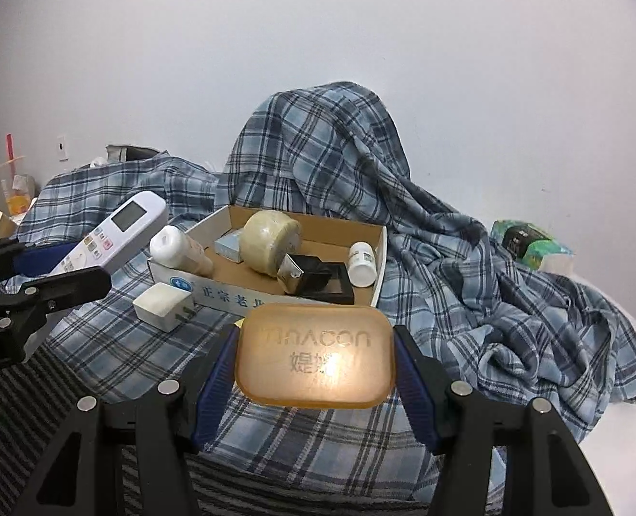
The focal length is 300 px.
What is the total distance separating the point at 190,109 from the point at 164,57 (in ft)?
0.523

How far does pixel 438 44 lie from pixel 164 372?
1.962 feet

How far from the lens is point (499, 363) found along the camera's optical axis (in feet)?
0.663

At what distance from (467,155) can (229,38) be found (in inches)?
20.33

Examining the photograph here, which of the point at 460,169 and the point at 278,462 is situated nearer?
the point at 278,462

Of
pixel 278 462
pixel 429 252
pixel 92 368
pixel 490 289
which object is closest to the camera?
pixel 278 462

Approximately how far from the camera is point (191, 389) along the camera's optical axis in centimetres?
7.6

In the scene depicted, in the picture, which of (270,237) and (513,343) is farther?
(270,237)

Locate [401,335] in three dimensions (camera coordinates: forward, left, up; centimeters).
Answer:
(10.6, -3.2, -2.9)

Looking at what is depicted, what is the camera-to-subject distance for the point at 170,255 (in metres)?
0.259

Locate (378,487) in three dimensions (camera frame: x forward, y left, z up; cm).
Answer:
(13.5, -3.7, -13.7)

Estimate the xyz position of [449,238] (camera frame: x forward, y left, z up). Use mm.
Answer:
(357, -170, 25)

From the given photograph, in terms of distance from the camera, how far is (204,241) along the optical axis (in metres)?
0.390

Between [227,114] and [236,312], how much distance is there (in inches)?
17.48

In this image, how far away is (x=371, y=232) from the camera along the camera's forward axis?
0.396 m

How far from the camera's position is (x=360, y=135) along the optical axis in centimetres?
36.5

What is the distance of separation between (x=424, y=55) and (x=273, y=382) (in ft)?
1.749

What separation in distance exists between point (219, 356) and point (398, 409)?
6.21 inches

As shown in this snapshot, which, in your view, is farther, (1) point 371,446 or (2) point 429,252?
(2) point 429,252

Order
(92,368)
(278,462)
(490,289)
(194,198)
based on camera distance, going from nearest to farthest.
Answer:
1. (278,462)
2. (92,368)
3. (490,289)
4. (194,198)

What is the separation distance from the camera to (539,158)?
417mm

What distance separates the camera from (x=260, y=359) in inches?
4.15

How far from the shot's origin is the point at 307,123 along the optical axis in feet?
1.227
